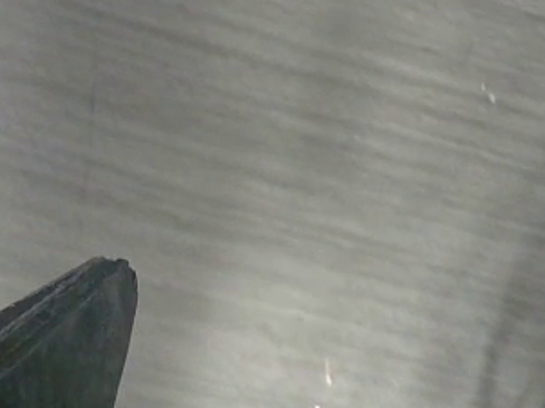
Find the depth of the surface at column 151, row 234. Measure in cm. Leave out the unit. 31.5
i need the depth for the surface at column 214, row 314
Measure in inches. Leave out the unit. 12.6
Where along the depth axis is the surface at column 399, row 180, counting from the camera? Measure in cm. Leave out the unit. 31.7
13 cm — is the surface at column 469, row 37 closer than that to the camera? No.
